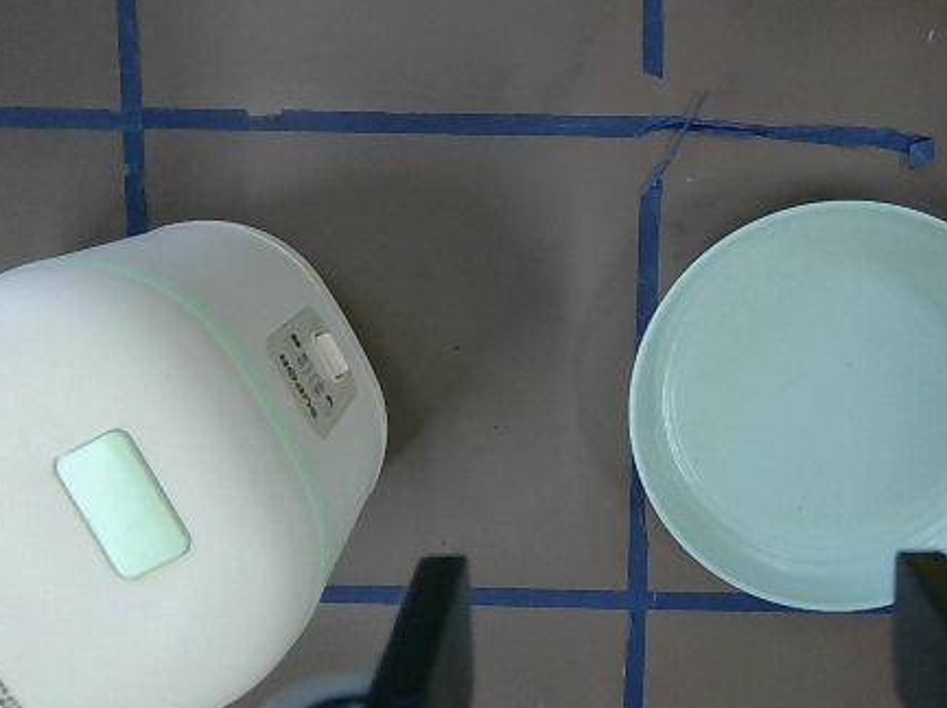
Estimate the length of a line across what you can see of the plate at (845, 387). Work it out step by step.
Physical size ≈ 19.8 cm
Edge pixels: (843, 202), (843, 608)
Size in the image = 608 − 202 = 406 px
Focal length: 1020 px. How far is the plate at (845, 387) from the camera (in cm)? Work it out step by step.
Depth = focal length × physical size / size in the image = 1020 × 19.8 / 406 = 49.7 cm
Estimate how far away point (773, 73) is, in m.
0.476
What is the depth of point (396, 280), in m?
0.492
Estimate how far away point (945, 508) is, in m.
0.496
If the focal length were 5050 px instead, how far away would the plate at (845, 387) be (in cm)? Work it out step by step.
Depth = focal length × physical size / size in the image = 5050 × 19.8 / 406 = 246.3 cm
